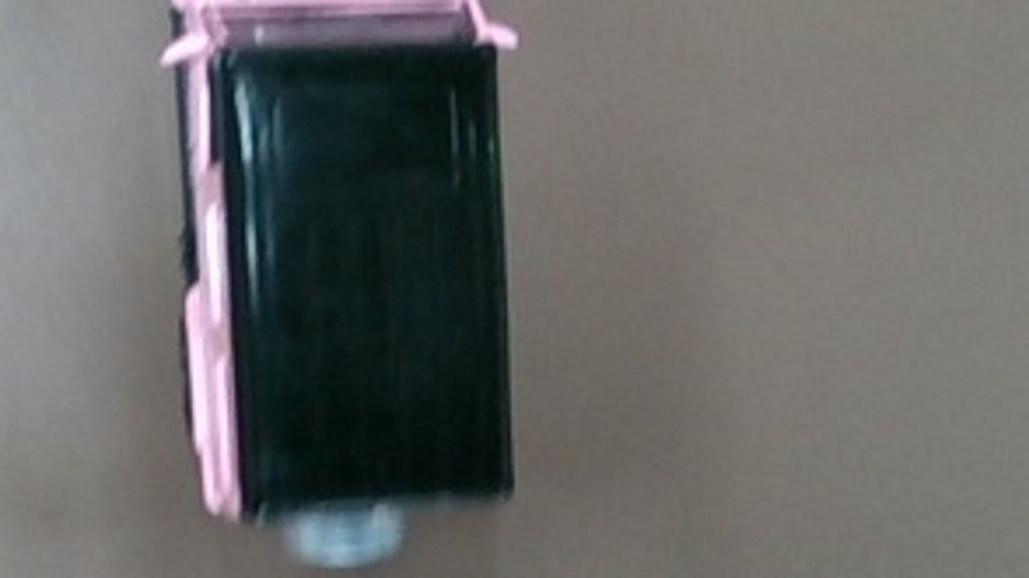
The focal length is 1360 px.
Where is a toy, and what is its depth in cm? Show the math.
Position in the image: (334, 47)
Edges: (183, 164), (498, 164)
Size in the image = 498 - 183 = 315 px
Real size ≈ 4.1 cm
Distance = focal length * real size / size in the image = 1360 * 4.1 / 315 = 17.7 cm
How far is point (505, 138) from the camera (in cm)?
25.6
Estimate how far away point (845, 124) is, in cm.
26.6
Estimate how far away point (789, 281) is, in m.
0.266
